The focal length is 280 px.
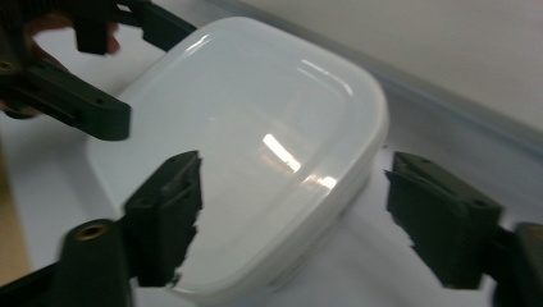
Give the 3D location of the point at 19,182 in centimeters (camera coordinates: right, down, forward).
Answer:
(-21.7, 2.5, 23.8)

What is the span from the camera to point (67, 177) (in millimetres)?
226

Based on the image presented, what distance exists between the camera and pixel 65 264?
0.168ft

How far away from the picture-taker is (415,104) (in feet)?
0.561

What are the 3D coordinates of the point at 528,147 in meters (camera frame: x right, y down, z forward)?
(0.130, -0.003, 0.139)

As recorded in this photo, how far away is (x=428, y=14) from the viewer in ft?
0.600

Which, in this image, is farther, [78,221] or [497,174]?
[78,221]

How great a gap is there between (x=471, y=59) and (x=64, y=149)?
12.33 inches

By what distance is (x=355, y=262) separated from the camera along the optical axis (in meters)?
0.139

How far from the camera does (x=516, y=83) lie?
0.143 metres

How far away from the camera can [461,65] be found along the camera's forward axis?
158mm

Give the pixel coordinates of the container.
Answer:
[256, 147]

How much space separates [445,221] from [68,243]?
8.8 centimetres

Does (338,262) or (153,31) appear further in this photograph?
(153,31)

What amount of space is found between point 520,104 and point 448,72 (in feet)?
0.123

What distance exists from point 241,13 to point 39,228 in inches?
9.73

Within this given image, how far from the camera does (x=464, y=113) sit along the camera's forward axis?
0.155 meters

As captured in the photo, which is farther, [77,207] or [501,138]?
[77,207]
